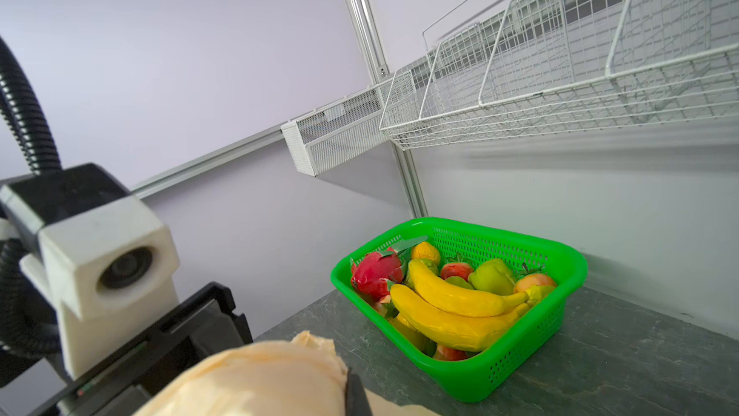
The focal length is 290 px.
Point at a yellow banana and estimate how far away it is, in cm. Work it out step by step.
Position in the image: (462, 302)
Edges: (412, 280), (511, 309)
Span in pixels = √((511 − 412)² + (309 − 280)²) = 103 px
True span ≈ 13.3 cm
Depth = focal length × true span ÷ span in pixels = 290 × 13.3 ÷ 103 = 37.4 cm
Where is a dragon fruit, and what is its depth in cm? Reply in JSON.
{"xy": [377, 271], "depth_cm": 54.3}
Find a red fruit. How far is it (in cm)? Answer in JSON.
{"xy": [457, 268], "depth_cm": 51.6}
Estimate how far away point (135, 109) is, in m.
0.548
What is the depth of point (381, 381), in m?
0.437
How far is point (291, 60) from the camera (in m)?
0.642
